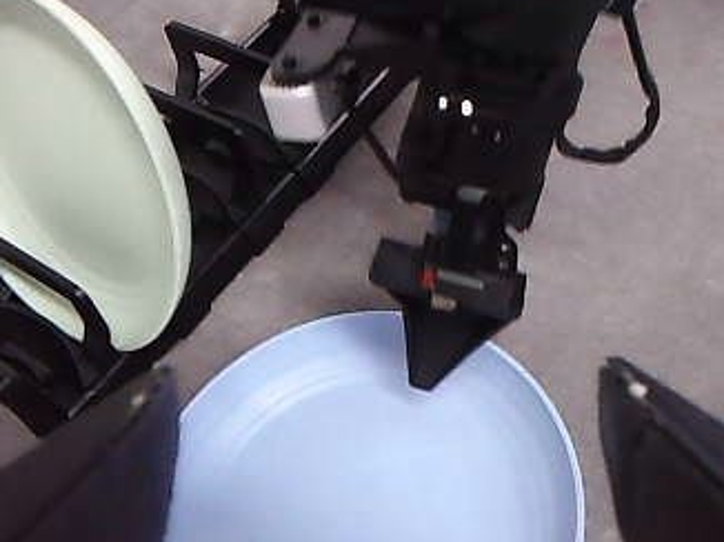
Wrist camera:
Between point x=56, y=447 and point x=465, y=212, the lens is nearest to point x=56, y=447.
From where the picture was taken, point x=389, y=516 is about 470mm away.
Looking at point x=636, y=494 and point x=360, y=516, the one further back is point x=360, y=516.
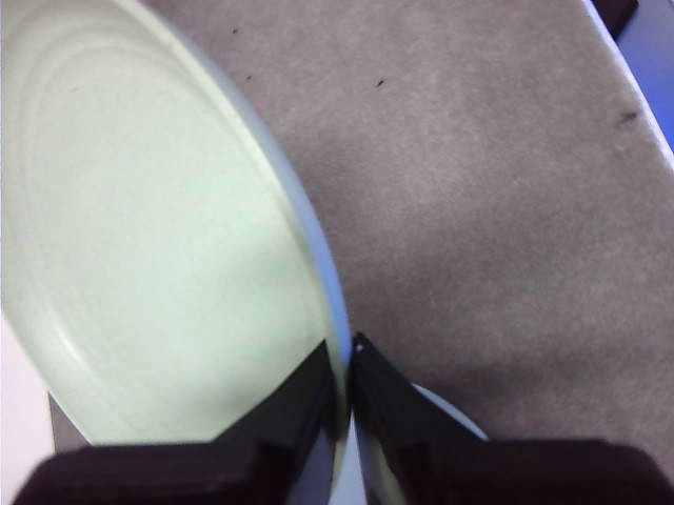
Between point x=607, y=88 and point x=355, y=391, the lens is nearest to point x=355, y=391.
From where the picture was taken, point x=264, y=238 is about 135mm away.
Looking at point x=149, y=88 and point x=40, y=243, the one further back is point x=40, y=243.
